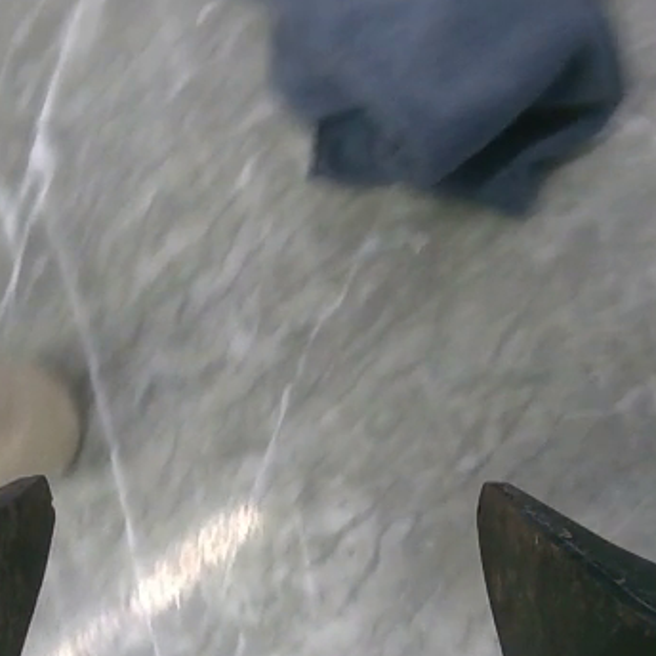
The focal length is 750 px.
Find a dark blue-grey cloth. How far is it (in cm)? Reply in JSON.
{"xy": [449, 75], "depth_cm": 26.1}
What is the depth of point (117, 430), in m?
0.338
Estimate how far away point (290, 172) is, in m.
0.335
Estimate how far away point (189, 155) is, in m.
0.345
